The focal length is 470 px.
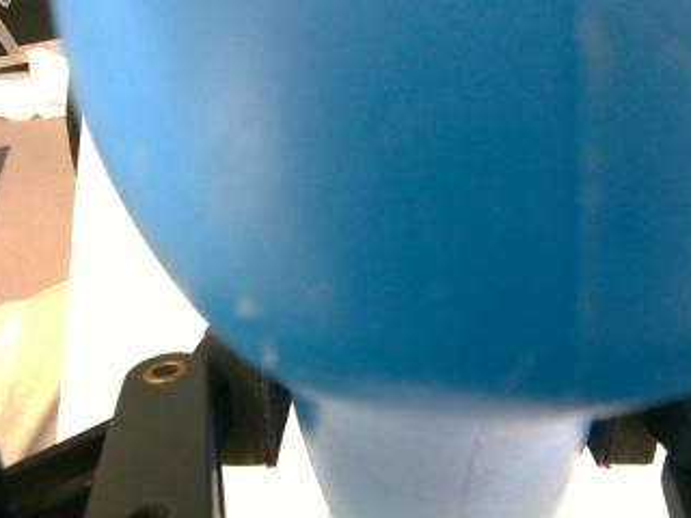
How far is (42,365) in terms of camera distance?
361mm

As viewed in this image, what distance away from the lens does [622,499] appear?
13.0 cm

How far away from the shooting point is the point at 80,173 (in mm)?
277

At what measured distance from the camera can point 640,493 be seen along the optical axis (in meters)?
0.13

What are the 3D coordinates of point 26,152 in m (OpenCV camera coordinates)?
(-0.931, -0.314, 1.424)

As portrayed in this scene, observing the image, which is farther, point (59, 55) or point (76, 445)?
point (59, 55)

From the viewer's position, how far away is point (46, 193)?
1.29 metres

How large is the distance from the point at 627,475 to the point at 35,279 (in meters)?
1.24

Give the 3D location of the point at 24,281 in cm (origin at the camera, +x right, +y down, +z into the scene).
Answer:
(-71.9, 5.1, 109.3)

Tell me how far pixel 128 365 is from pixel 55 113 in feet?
5.51

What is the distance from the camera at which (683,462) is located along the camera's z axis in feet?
0.21

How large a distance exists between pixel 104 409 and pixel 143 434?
13.9 centimetres

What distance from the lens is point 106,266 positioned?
0.746ft

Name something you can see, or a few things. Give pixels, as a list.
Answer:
- bottle (437, 184)

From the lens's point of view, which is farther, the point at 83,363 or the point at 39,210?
the point at 39,210

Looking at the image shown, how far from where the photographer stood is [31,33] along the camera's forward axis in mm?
1522

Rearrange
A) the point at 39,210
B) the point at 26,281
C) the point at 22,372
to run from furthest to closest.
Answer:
the point at 39,210 → the point at 26,281 → the point at 22,372

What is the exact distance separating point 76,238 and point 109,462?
0.713 ft
